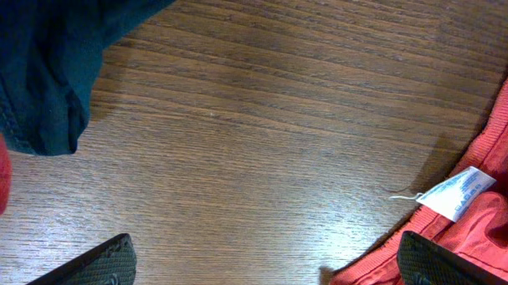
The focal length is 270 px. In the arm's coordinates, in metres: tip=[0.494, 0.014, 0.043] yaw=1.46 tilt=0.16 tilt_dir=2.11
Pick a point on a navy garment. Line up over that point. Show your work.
Navy garment: at (59, 33)
Going straight down, the gripper lands at: (254, 182)
Offset right in the picture ~ -0.065 m
Offset up in the picture ~ 0.069 m
Picture right, in the arm's axes = (cos(yaw), sin(yaw)) = (cos(1.46), sin(1.46)) = (0.111, 0.994)
Picture up, in the arm's axes = (-sin(yaw), cos(yaw)) = (-0.994, 0.111)
Move = offset right * picture right + offset up * picture up = -0.065 * (0.111, 0.994) + 0.069 * (-0.994, 0.111) = (-0.076, -0.057) m
Goal = tip + move = (0.494, 0.014) + (-0.076, -0.057) = (0.418, -0.043) m
Length of the move = sqrt((-0.076)**2 + (-0.057)**2) = 0.095 m
Already lined up (within 0.02 m)? 0.095 >= 0.02, so no
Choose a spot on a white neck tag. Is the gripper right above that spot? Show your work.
White neck tag: at (448, 197)
Going straight down, the gripper lands at: (254, 182)
Offset right in the picture ~ 0.111 m
Offset up in the picture ~ -0.015 m
Picture right, in the arm's axes = (cos(yaw), sin(yaw)) = (cos(1.46), sin(1.46)) = (0.111, 0.994)
Picture up, in the arm's axes = (-sin(yaw), cos(yaw)) = (-0.994, 0.111)
Move = offset right * picture right + offset up * picture up = 0.111 * (0.111, 0.994) + (-0.015) * (-0.994, 0.111) = (0.027, 0.109) m
Goal = tip + move = (0.494, 0.014) + (0.027, 0.109) = (0.521, 0.123) m
Length of the move = sqrt(0.027**2 + 0.109**2) = 0.112 m
Lined up (within 0.02 m)? 0.112 >= 0.02, so no
